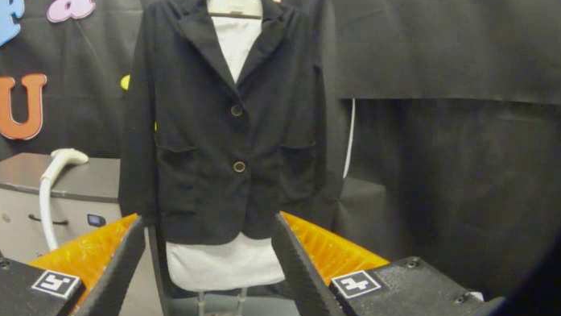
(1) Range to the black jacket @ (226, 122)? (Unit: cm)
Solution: 48.9 centimetres
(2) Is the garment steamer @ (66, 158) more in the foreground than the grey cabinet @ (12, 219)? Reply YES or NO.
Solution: NO
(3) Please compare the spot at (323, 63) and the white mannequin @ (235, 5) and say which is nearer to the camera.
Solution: the white mannequin @ (235, 5)
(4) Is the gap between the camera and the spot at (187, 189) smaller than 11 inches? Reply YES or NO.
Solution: NO
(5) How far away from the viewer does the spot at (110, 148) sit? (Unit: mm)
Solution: 816 millimetres
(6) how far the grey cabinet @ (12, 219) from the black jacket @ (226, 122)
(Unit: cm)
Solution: 61.1 centimetres
